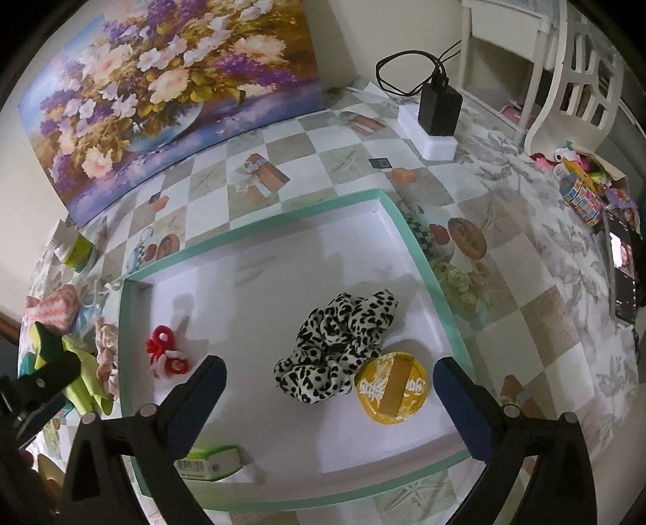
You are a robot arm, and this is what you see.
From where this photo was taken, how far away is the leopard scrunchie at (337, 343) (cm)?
around 16.3 centimetres
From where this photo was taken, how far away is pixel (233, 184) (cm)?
around 28.5 centimetres
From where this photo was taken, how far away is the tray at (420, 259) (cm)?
around 18.4 centimetres
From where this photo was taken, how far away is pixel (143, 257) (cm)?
around 25.8 centimetres
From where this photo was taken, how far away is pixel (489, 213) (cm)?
around 22.9 centimetres
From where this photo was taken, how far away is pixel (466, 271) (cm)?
around 20.3 centimetres
